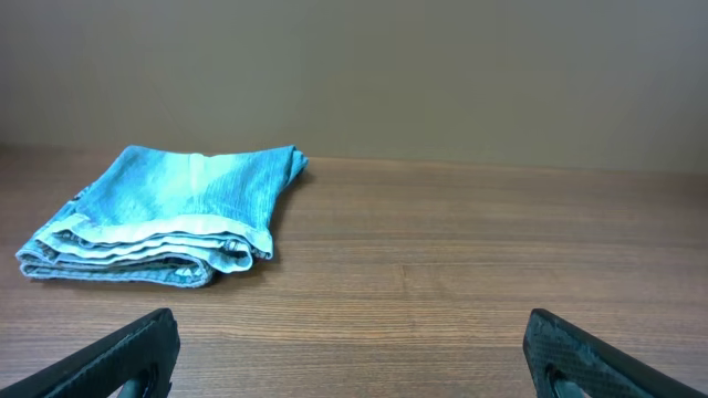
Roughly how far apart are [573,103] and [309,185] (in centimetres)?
44.9

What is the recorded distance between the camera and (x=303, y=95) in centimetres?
56.7

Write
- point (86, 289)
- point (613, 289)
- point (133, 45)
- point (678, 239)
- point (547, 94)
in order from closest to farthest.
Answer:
point (86, 289), point (613, 289), point (678, 239), point (133, 45), point (547, 94)

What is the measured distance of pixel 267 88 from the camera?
56.0 centimetres

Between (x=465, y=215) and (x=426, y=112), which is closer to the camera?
(x=465, y=215)

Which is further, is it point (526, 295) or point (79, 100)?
point (79, 100)

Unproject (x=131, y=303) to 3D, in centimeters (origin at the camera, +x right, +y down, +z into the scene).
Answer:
(-19.7, 9.1, 31.3)

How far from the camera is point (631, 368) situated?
0.207 ft

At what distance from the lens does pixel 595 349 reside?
70 millimetres

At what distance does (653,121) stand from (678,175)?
0.13 meters

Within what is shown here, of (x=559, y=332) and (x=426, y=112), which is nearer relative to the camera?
(x=559, y=332)

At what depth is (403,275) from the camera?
36.7 cm

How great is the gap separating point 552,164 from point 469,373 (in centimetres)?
49.4

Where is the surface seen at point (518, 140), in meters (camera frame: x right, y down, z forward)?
(0.282, -0.102, 0.616)

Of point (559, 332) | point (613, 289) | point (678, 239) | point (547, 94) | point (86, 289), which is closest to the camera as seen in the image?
point (559, 332)

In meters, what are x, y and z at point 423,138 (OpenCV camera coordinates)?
(0.116, -0.104, 0.611)

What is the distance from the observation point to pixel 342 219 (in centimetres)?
44.9

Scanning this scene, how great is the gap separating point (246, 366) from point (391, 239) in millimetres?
212

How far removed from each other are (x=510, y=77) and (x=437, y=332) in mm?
431

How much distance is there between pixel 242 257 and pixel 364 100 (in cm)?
33.7

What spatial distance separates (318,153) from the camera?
621 millimetres

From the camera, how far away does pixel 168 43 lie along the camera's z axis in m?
0.52

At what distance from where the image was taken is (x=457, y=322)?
32.0 centimetres
